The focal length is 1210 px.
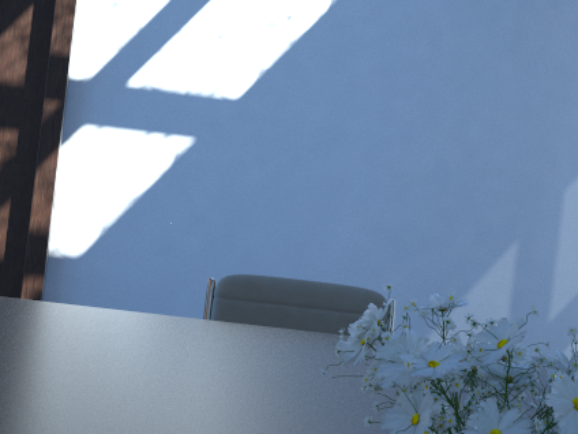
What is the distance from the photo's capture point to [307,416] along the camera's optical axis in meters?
2.04

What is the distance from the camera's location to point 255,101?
596 cm

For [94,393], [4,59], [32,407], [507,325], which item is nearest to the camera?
[507,325]

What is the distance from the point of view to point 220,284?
350 centimetres

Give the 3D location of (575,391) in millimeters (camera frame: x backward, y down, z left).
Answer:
(-947, 135, -224)

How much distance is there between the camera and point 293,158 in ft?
19.6

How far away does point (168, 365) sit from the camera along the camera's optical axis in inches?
94.7

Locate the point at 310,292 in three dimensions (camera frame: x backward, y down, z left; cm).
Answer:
(-353, 22, -6)

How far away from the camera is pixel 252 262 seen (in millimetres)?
5985

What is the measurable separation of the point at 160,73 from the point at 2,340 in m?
3.59

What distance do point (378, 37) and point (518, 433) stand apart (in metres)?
5.14

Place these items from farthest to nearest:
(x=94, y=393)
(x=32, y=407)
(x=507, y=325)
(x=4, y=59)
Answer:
1. (x=4, y=59)
2. (x=94, y=393)
3. (x=32, y=407)
4. (x=507, y=325)

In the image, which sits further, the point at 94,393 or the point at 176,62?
the point at 176,62

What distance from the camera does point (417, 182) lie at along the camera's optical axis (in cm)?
603

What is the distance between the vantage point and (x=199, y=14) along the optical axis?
5.92 metres

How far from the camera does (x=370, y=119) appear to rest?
6.00 m

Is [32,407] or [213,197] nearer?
[32,407]

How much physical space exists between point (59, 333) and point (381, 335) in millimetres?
1725

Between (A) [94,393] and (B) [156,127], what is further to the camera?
(B) [156,127]

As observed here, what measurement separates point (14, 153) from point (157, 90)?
77 centimetres

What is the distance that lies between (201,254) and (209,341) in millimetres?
3162

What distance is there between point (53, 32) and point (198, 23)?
702 millimetres

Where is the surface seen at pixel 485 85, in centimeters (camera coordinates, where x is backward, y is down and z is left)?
(-604, -66, -98)
